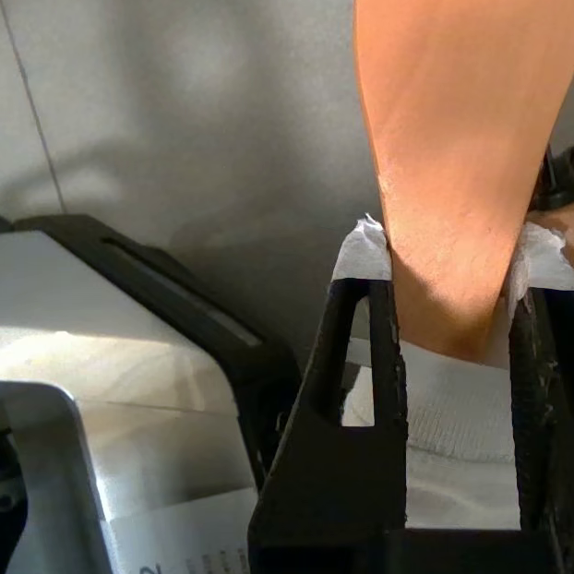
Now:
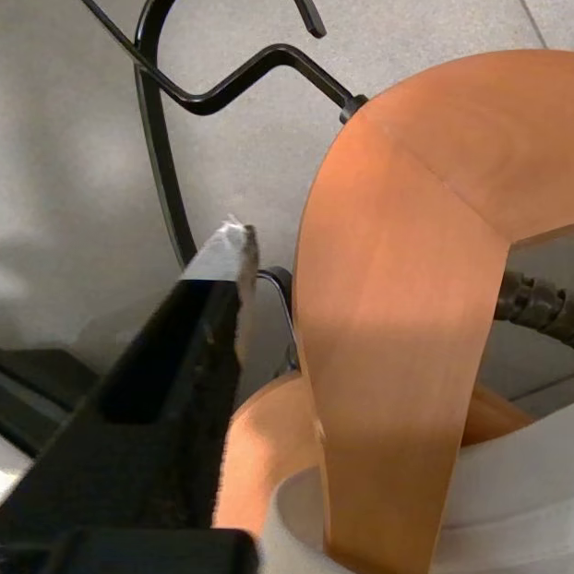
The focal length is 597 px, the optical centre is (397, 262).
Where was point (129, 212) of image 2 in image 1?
[223, 117]
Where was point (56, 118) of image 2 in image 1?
[152, 20]
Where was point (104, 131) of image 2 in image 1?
[200, 34]
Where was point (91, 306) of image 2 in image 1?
[185, 210]
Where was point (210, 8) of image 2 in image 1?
out of view
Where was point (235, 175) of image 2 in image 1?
[333, 82]
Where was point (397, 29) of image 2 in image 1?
out of view
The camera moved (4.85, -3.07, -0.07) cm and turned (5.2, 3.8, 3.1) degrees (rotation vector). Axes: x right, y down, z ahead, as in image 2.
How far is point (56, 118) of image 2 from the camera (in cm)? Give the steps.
Match in image 1: (152, 20)
Lens distortion: small
With the camera's turn undone = (152, 20) rotated by (-5.2, -3.8, -3.1) degrees = (102, 89)
Parallax in x = 102 - 56 = 46 px
Pixels from centre = 102 - 397 = -295 px
Depth = (focal length · move right - pixels from centre · move ahead) / parallax = (597 · 4.85 - (-295) · (-0.07)) / 46 = (2895.45 - 20.65) / 46 = 2874.8 / 46 = 62.5 cm
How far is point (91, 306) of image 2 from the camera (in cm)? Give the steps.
Match in image 1: (185, 210)
Lens distortion: small
With the camera's turn undone = (185, 210) rotated by (-5.2, -3.8, -3.1) degrees = (139, 277)
Parallax in x = 139 - 91 = 48 px
Pixels from centre = 139 - 397 = -258 px
Depth = (focal length · move right - pixels from centre · move ahead) / parallax = (597 · 4.85 - (-258) · (-0.07)) / 48 = (2895.45 - 18.06) / 48 = 2877.39 / 48 = 59.9 cm
